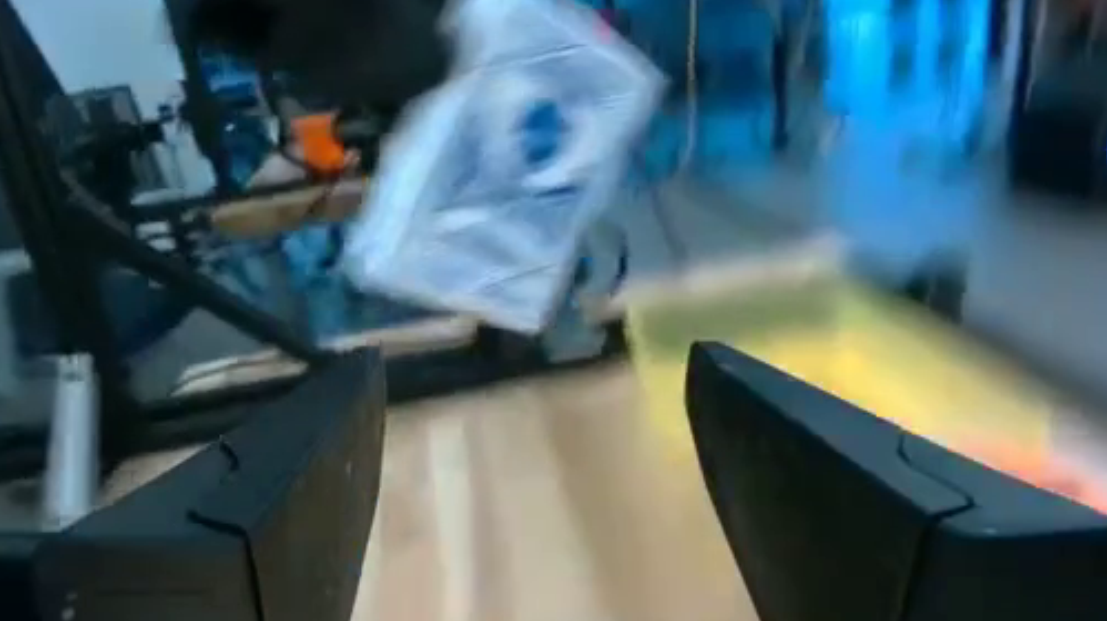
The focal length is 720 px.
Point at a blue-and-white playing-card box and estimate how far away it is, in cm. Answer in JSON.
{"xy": [513, 143], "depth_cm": 20.8}
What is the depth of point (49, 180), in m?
0.567
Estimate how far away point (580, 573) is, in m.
0.430
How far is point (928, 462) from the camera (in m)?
0.068
